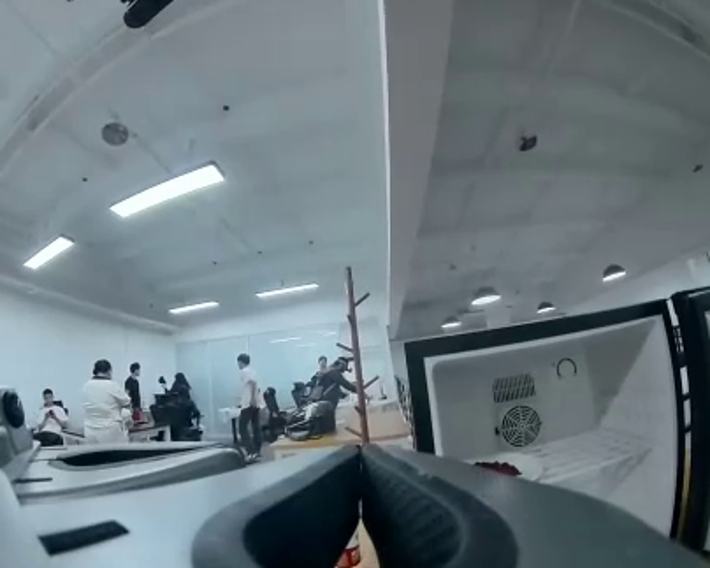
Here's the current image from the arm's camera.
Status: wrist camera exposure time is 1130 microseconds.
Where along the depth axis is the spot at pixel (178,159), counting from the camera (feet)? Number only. 7.9
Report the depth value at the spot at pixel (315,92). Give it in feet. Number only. 6.8
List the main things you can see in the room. There are several people, a coat stand, an open compartment with a white interior, desks, ceiling lights and dark gripper fingers.
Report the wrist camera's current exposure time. The wrist camera's exposure time is 1130 microseconds.
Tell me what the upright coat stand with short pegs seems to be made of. Probably wood
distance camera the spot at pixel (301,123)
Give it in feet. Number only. 7.7
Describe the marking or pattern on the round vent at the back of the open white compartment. A circular grille of small slots
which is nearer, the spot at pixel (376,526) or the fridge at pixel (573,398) spot at pixel (376,526)
